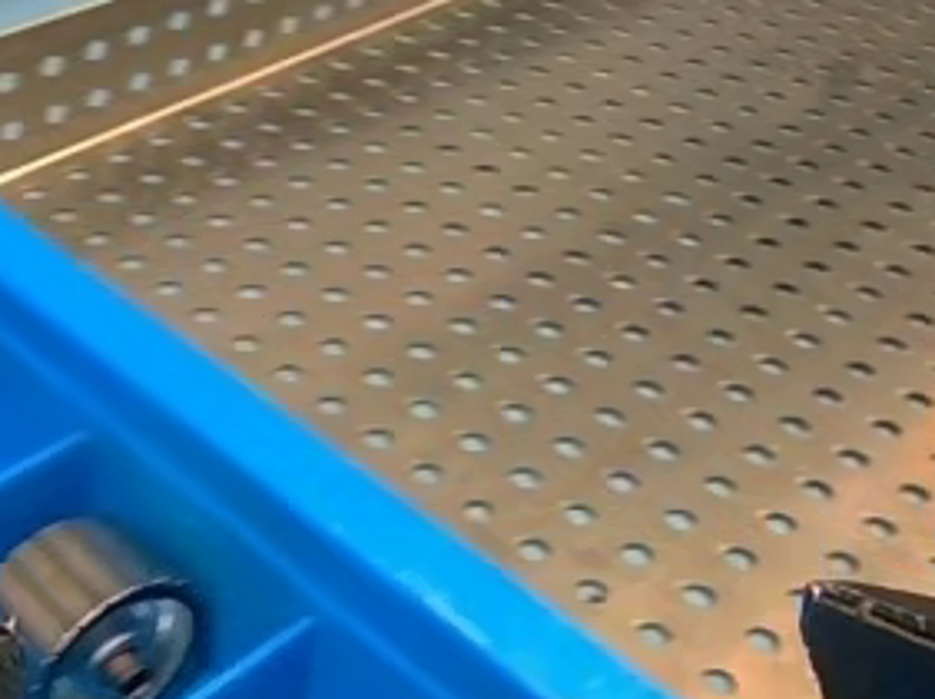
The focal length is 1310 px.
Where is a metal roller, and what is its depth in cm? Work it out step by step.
Location: (107, 624)
Opposite edges: (37, 674), (147, 564)
Size in the image = sqrt((147 - 37)^2 + (674 - 564)^2) = 156 px
True size ≈ 2.4 cm
Distance = focal length * true size / size in the image = 1310 * 2.4 / 156 = 20.2 cm
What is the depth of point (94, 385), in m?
0.22
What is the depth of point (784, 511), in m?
0.28
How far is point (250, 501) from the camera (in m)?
0.20
